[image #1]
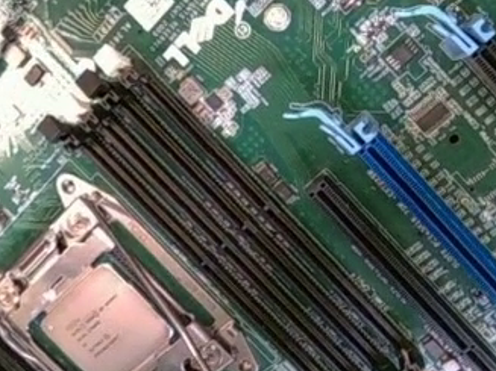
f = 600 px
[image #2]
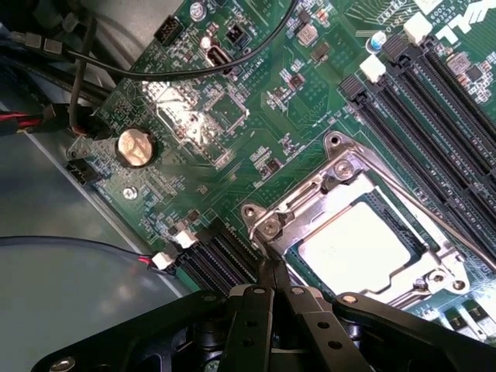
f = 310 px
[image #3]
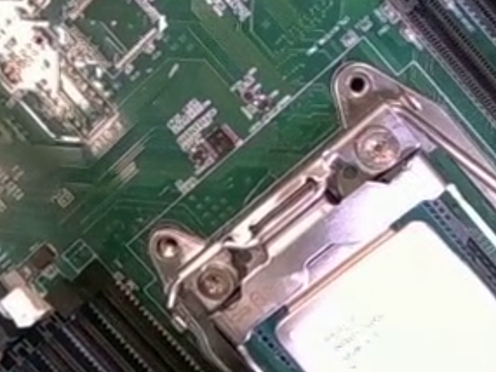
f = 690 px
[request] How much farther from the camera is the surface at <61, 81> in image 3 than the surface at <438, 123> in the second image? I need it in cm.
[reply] 2.5
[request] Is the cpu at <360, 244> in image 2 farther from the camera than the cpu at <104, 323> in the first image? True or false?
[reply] false
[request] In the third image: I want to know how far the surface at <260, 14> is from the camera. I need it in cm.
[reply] 15.1
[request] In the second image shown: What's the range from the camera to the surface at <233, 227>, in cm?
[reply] 17.0
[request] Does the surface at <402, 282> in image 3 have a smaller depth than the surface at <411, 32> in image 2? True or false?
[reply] false
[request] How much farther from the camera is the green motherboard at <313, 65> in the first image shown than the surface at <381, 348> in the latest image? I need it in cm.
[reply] 4.2
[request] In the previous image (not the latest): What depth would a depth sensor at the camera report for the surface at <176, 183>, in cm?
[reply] 17.0
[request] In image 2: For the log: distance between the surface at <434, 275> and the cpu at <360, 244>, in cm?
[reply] 3.8
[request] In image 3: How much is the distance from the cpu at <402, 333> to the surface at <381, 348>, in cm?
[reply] 0.6
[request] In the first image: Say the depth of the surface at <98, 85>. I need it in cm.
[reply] 18.8
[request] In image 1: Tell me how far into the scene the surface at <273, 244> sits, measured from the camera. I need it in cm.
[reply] 20.9
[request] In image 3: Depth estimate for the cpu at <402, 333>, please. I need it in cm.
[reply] 15.4
